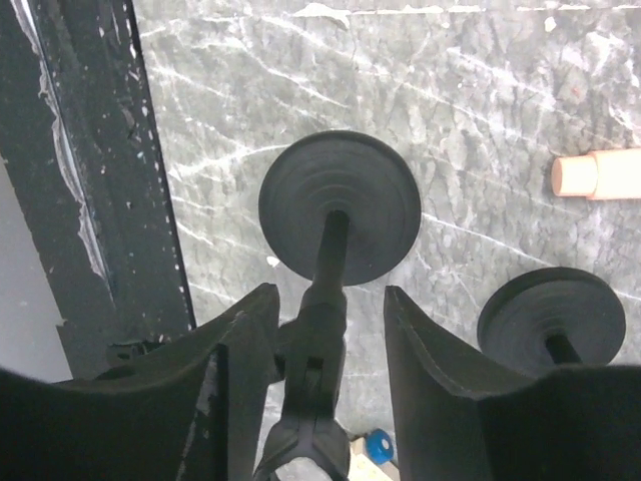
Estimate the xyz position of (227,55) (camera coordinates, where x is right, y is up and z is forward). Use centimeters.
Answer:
(-5.9, 11.9, 28.1)

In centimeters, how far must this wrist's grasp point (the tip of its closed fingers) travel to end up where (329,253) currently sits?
9.9

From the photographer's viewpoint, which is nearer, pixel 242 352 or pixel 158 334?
pixel 242 352

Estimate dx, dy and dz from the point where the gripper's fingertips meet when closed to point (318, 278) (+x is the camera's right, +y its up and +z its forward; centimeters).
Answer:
(-0.3, -0.1, 7.2)

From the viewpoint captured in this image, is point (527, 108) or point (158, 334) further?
point (158, 334)

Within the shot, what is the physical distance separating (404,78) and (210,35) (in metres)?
0.125

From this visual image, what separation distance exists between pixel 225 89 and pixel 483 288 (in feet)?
0.776

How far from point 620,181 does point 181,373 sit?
0.281m

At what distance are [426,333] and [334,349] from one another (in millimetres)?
81

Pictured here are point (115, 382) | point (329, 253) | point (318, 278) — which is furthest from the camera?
point (329, 253)

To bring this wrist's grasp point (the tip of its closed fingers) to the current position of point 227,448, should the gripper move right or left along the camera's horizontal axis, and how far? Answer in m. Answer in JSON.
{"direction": "left", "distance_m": 0.021}

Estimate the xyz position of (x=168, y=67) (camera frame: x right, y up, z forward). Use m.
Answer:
(-0.099, 0.113, 0.289)

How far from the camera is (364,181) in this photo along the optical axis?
29.0 centimetres

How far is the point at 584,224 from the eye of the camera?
299mm

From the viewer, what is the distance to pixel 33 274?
37.2 centimetres

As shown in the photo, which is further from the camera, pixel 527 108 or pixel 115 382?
pixel 527 108

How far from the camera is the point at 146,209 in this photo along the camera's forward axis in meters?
0.335

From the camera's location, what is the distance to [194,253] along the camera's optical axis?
348 millimetres

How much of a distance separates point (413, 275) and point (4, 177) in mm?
316

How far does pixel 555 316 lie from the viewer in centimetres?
31.6

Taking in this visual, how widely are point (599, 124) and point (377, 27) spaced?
0.156 metres

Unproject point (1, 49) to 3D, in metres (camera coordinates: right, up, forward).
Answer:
(-0.208, 0.125, 0.293)

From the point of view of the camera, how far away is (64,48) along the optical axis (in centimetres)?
29.0

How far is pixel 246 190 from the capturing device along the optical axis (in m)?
0.320

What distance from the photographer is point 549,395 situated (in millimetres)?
33

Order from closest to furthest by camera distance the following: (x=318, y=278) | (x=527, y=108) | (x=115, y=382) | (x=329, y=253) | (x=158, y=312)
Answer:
1. (x=115, y=382)
2. (x=318, y=278)
3. (x=329, y=253)
4. (x=527, y=108)
5. (x=158, y=312)

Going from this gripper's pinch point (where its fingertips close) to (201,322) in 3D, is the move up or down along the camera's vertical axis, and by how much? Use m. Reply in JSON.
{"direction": "down", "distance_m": 0.052}
